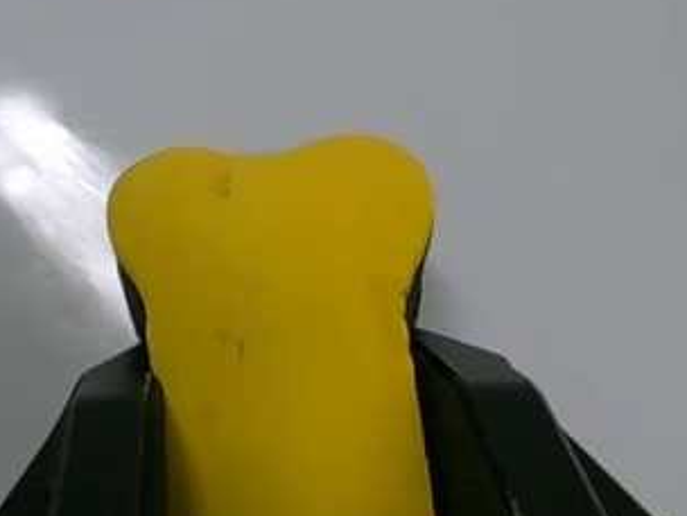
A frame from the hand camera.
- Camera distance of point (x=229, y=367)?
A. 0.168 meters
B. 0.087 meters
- B.
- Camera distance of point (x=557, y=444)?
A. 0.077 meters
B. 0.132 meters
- A.
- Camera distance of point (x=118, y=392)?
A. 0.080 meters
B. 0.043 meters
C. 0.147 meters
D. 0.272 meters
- A.
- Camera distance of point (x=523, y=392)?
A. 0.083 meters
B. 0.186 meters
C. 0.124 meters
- A.
